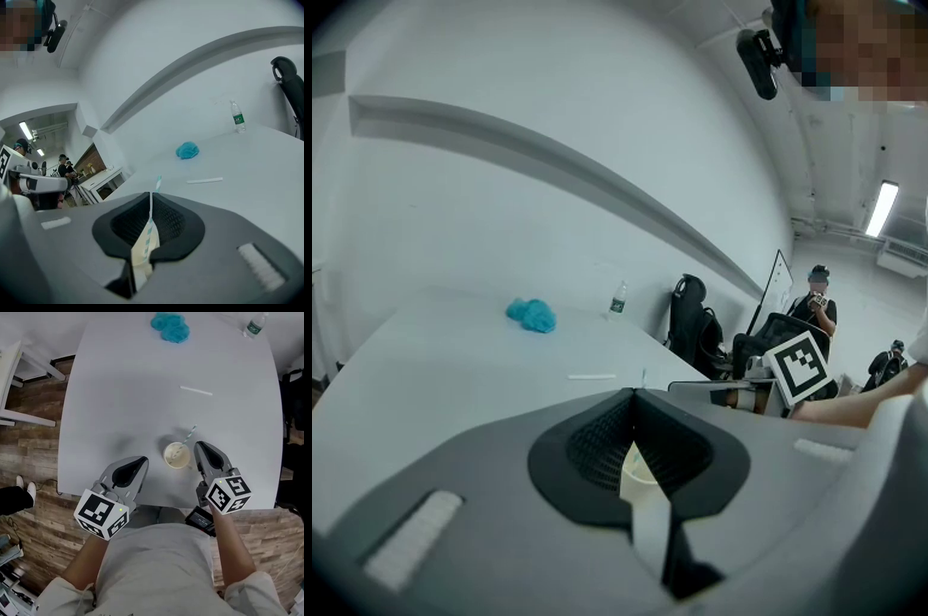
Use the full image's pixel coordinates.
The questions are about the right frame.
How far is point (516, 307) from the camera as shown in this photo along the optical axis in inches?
23.64

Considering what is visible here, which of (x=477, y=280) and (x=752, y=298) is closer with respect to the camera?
(x=477, y=280)

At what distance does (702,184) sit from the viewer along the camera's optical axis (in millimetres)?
1070

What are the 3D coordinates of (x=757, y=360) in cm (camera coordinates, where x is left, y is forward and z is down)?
(-18.8, 20.7, 7.3)

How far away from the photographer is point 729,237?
1.409 metres

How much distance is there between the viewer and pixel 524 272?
34.30 inches

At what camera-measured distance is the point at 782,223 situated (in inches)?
80.81

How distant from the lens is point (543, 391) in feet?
1.128

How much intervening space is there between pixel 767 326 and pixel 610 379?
0.744 metres

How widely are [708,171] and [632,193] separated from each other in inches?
26.47

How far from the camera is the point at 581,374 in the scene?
443 mm

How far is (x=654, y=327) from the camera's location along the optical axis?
1.508 metres

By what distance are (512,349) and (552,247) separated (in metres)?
0.631

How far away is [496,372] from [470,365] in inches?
2.42

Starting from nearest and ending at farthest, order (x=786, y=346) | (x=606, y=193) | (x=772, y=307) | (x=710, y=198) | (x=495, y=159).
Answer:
1. (x=786, y=346)
2. (x=495, y=159)
3. (x=606, y=193)
4. (x=710, y=198)
5. (x=772, y=307)

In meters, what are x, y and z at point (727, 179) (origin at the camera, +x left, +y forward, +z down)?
(-0.890, 1.183, -1.080)

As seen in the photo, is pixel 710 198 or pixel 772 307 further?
pixel 772 307
